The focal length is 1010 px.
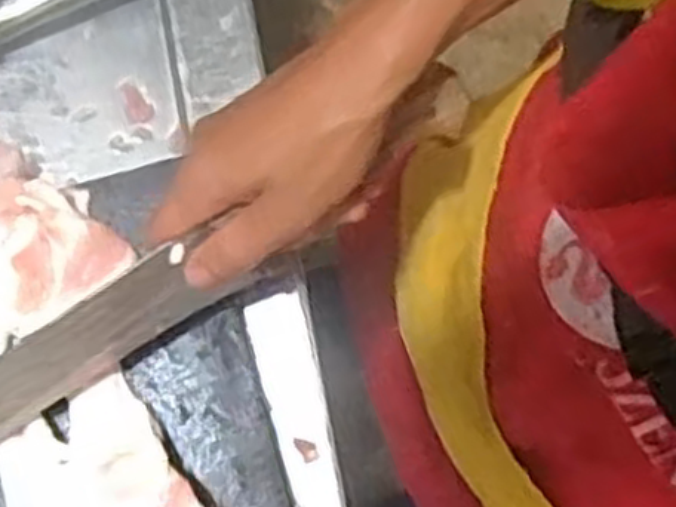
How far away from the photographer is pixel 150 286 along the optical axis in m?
0.470

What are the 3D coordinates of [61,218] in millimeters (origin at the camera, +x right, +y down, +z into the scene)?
(-138, -18, 492)

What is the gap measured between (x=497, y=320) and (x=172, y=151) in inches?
8.05

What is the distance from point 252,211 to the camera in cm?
45.0

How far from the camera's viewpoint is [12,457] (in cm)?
48.2

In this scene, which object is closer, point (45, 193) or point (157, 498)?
point (157, 498)

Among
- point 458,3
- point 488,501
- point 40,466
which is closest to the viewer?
point 458,3

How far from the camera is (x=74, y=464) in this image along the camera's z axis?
478mm

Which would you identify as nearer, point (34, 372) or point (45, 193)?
point (34, 372)

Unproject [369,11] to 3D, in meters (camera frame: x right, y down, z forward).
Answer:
(0.012, -0.102, 0.434)

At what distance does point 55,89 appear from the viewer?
0.582 m

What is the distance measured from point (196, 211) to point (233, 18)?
169 millimetres

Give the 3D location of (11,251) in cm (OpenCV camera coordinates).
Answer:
(-16.8, -0.1, 50.2)

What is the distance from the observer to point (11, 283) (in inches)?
19.70

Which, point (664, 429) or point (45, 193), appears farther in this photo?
point (45, 193)

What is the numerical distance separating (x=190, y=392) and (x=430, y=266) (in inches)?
7.29

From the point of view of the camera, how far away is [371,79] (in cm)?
42.9

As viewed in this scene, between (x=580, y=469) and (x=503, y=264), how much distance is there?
0.334 ft

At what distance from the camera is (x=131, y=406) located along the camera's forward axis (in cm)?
49.1

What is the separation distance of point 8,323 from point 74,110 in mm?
146

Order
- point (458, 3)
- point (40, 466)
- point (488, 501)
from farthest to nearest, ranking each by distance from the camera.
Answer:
point (488, 501), point (40, 466), point (458, 3)

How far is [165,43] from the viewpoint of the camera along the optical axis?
0.595 metres

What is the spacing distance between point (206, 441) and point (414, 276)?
0.200 meters
